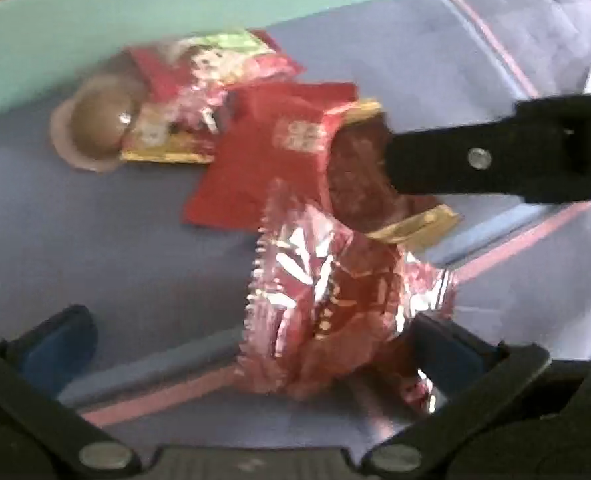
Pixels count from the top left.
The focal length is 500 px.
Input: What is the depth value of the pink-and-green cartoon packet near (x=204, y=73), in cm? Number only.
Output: 17.9
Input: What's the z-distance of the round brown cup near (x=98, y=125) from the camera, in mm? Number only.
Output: 173
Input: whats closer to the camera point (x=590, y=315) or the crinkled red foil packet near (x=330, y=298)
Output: crinkled red foil packet near (x=330, y=298)
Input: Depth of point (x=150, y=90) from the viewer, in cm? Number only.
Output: 17.7
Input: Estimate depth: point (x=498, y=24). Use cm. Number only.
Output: 25.9
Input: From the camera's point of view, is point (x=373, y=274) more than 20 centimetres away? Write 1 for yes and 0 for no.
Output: 0
